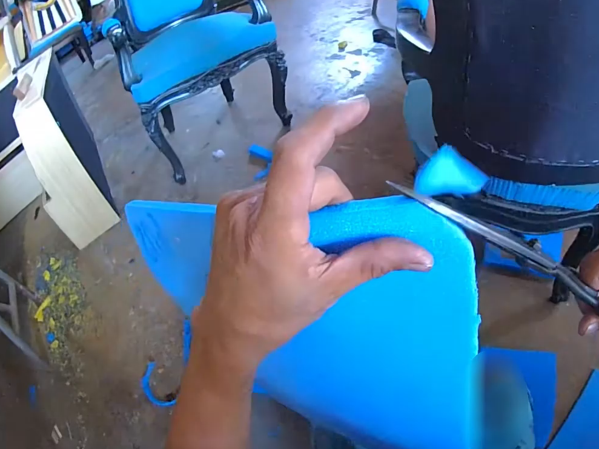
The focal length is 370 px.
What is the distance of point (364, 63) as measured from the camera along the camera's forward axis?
192.3 cm

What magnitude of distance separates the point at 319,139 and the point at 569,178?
1.883 feet

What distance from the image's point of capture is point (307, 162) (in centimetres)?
15.4

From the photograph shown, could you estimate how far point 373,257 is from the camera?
0.18 metres

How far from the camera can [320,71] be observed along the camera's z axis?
1958 mm

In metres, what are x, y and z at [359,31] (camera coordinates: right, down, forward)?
(0.356, -1.304, 2.255)

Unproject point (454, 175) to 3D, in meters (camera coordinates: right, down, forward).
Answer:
(0.085, -0.027, 0.191)

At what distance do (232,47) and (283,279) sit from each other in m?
1.31

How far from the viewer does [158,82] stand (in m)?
1.21

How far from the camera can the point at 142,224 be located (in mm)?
401

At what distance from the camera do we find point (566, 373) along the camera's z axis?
708 millimetres

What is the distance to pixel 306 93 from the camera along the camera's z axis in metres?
1.78

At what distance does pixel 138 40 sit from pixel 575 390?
6.382 feet

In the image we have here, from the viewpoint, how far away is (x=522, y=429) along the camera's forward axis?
50.8 centimetres

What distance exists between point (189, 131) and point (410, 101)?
1295 millimetres

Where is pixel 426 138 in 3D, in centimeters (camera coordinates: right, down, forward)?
(24.5, -16.9, 68.8)
